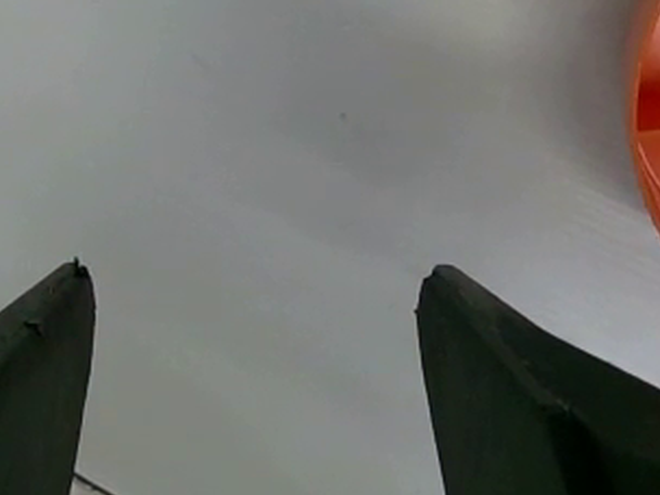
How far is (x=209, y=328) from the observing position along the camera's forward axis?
0.407m

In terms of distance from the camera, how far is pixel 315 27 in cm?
34.7

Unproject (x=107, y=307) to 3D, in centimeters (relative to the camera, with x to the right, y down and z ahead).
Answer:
(-10.9, 2.9, 41.8)

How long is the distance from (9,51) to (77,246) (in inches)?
3.89

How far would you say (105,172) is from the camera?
15.51 inches

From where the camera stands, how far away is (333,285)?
0.384 metres

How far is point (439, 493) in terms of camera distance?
1.329ft

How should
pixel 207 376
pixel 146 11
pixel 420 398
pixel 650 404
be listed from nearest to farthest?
pixel 650 404
pixel 146 11
pixel 420 398
pixel 207 376

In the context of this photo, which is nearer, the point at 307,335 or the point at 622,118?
the point at 622,118

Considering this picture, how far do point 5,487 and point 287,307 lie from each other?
11.61 inches

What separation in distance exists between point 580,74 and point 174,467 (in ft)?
0.889

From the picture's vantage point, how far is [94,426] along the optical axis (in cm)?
44.3

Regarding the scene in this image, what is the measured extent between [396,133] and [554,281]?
88 millimetres

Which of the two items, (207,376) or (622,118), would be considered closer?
(622,118)

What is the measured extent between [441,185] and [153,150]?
0.430 ft

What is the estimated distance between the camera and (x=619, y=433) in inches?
3.18

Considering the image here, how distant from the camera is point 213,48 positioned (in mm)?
361

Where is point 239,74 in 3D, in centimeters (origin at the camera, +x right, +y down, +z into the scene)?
(-3.9, -7.4, 36.2)

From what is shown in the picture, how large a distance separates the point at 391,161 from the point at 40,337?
10.24 inches

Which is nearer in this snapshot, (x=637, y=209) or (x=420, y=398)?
(x=637, y=209)

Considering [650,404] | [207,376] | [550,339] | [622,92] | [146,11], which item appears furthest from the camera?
[207,376]

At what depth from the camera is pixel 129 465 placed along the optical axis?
445 millimetres

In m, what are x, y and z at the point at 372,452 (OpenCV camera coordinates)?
(0.019, 0.093, 0.406)
